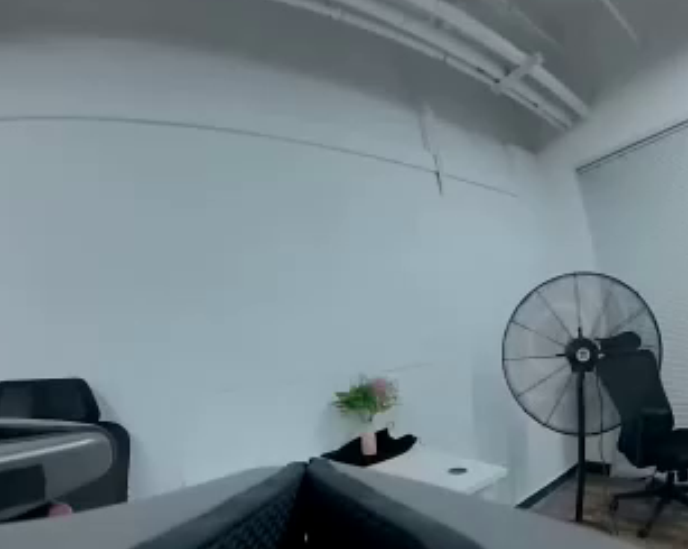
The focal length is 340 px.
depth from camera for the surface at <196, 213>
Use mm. 1190
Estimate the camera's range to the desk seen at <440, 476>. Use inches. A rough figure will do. 37
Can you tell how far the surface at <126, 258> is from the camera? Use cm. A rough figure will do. 103
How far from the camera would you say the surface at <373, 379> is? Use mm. 1272
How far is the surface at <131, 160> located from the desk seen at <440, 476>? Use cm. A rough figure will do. 153
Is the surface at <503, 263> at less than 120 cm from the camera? No
